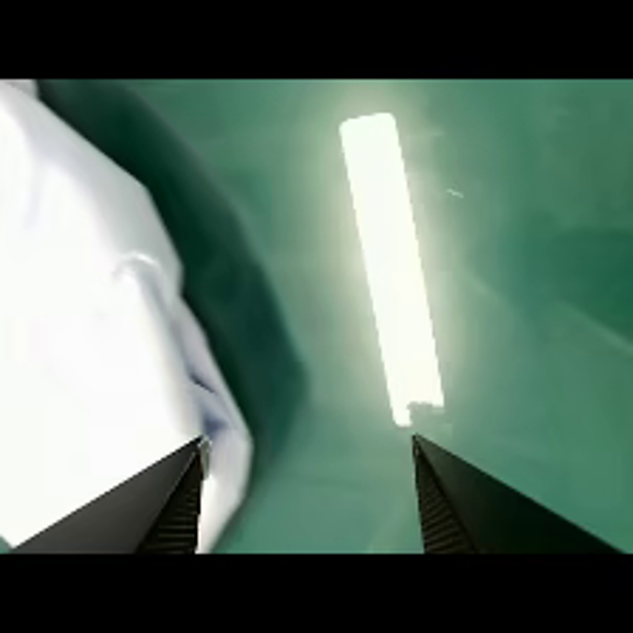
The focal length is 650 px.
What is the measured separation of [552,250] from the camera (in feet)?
0.759

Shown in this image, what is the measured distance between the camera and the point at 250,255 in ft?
0.941

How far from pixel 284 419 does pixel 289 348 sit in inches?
1.45

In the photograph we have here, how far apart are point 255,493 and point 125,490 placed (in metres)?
0.182

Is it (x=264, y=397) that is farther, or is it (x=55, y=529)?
(x=264, y=397)

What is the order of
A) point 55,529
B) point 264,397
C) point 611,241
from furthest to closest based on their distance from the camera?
point 264,397, point 611,241, point 55,529

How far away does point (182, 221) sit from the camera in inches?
11.62

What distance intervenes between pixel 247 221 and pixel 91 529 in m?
0.175

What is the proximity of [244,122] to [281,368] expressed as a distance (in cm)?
10.9

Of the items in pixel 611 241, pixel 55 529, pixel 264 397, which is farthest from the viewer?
pixel 264 397

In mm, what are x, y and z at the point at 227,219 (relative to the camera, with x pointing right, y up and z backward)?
(-21, 59, -286)

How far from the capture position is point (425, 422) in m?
0.276

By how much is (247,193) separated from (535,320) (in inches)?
5.03

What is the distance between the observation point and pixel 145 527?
14.6cm

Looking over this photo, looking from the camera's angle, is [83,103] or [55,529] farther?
[83,103]

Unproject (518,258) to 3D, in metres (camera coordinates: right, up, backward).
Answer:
(0.089, 0.034, -0.238)

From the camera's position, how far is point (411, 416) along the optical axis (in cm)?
27.8

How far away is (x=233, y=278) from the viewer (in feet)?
0.966

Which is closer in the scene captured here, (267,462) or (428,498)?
(428,498)

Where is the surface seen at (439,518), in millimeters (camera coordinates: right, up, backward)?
(43, -44, -169)

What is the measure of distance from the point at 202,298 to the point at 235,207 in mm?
47

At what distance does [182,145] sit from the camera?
0.929ft

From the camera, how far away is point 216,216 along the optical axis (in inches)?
11.32
